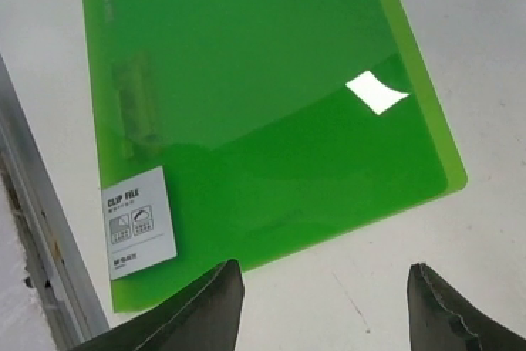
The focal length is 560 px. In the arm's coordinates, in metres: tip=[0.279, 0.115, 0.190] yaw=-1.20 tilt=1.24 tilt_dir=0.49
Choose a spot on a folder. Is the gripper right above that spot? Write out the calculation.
Folder: at (249, 80)
Going straight down, the gripper lands at: (440, 344)
Error right in the picture ≈ -0.128 m
Error up in the picture ≈ 0.190 m
Picture right, in the arm's axes = (cos(yaw), sin(yaw)) = (cos(-1.20), sin(-1.20)) = (0.362, -0.932)
Picture up, in the arm's axes = (-sin(yaw), cos(yaw)) = (0.932, 0.362)
Move = error right × picture right + error up × picture up = -0.128 × (0.362, -0.932) + 0.190 × (0.932, 0.362) = (0.131, 0.188) m
New position = tip + move = (0.279, 0.115) + (0.131, 0.188) = (0.410, 0.303) m
Distance to move = √(0.131² + 0.188²) = 0.229 m
Lined up (within 0.02 m)? 0.229 ≥ 0.02, so no
